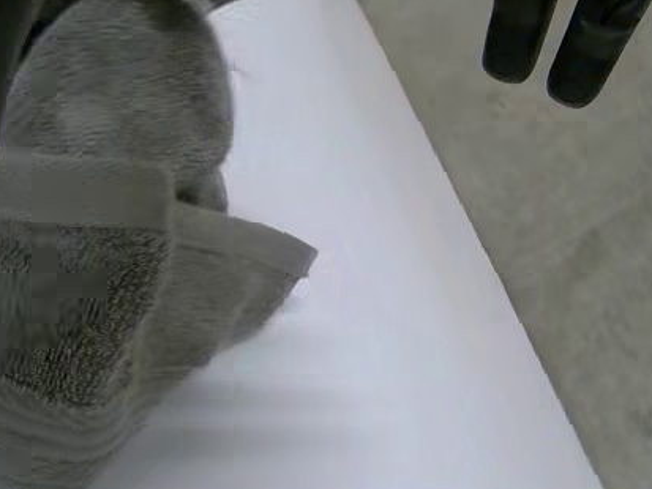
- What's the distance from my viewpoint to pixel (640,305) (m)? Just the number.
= 0.624
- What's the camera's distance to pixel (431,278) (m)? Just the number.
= 0.581
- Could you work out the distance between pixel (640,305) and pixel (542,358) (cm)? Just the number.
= 11.6
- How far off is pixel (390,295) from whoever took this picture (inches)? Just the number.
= 19.9
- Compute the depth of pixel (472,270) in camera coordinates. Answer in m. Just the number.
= 0.675
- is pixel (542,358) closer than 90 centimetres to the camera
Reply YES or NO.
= YES
